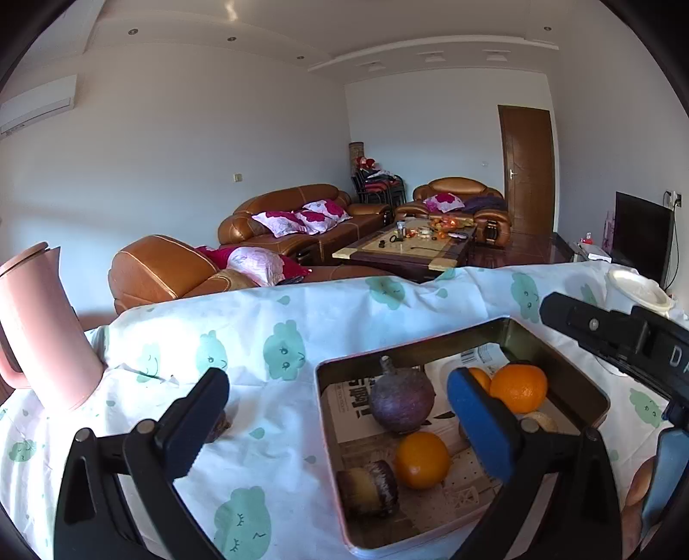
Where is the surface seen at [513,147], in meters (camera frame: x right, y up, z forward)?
(2.767, 2.296, 2.947)

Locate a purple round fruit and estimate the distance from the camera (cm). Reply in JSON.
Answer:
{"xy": [403, 399], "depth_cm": 16.5}

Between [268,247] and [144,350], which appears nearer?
[144,350]

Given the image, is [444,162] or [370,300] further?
[444,162]

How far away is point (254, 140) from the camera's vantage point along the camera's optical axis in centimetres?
258.9

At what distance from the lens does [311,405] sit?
0.218 meters

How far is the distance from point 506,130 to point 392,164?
2.079 metres

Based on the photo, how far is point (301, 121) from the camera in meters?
3.137

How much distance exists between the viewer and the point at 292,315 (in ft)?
0.890

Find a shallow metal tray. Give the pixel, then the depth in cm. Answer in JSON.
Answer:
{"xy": [414, 350], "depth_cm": 22.0}

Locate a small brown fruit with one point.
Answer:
[220, 427]

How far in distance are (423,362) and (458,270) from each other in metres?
0.137

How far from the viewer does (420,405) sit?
164 mm

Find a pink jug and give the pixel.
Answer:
(39, 336)

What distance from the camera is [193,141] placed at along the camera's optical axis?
1988 mm

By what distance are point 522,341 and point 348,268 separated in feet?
4.596

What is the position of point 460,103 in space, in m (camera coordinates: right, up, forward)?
(1.960, 3.049, 3.023)

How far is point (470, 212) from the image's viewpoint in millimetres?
2969

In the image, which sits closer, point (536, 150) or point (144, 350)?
point (144, 350)

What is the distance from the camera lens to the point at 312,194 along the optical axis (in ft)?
10.482

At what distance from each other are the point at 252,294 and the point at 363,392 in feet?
0.543
